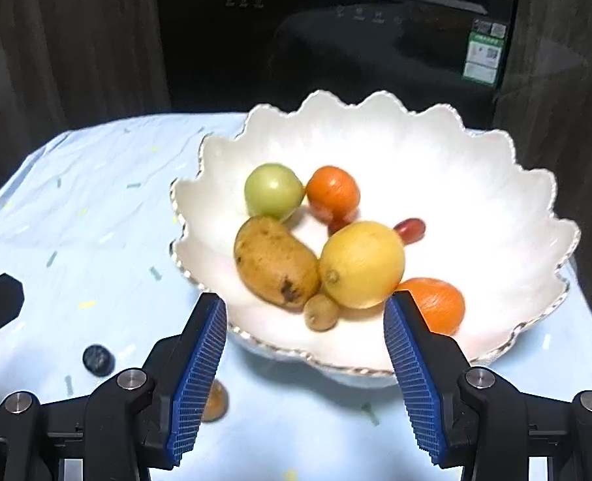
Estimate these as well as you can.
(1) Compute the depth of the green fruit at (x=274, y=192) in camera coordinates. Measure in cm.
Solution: 29.5 cm
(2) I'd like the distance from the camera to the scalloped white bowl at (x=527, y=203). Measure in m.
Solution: 0.279 m
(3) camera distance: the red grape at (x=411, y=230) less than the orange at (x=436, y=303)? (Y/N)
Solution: N
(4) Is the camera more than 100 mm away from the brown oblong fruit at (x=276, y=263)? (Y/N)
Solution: Y
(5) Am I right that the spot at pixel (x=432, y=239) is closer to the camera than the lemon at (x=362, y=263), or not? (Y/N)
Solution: N
